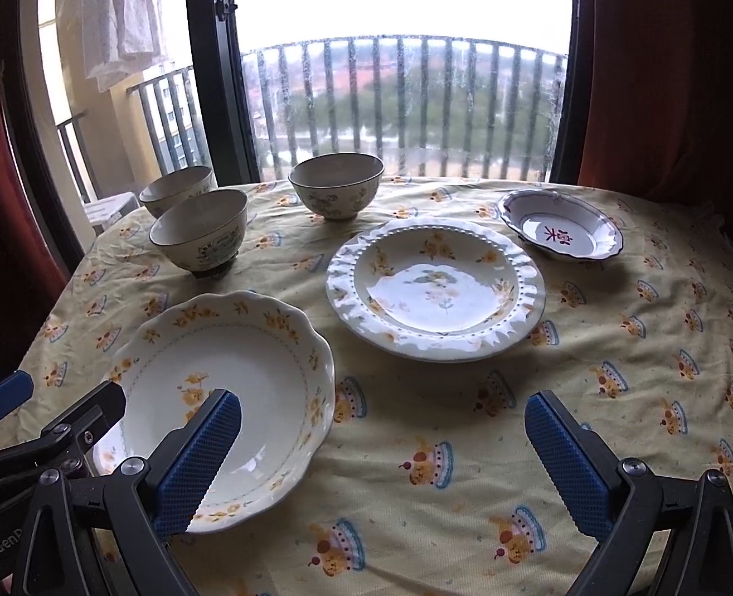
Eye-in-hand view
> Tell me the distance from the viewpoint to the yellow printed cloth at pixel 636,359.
Roughly 25.8cm.
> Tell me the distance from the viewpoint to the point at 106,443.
Roughly 19.8cm.
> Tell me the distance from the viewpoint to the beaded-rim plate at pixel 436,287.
Roughly 34.5cm.
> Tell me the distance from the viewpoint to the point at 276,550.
Roughly 17.5cm.
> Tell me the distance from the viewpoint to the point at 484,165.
Roughly 72.4cm.
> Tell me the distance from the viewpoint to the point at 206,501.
Roughly 18.5cm.
